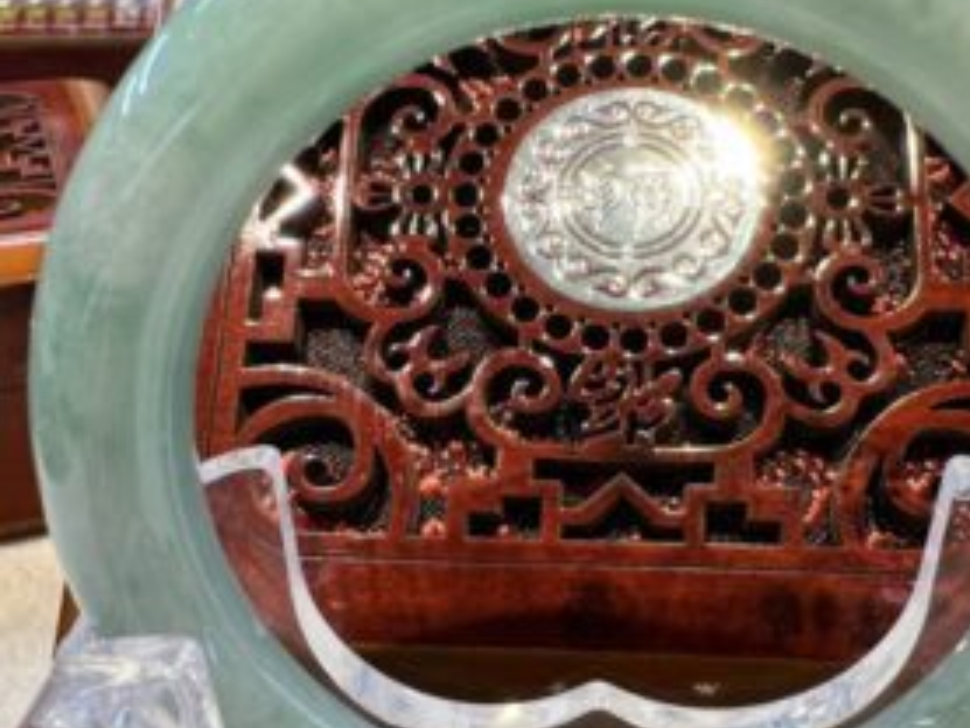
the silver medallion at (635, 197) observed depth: 0.233 m
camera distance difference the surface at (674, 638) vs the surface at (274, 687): 0.040 m
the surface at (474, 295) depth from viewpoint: 0.236 m
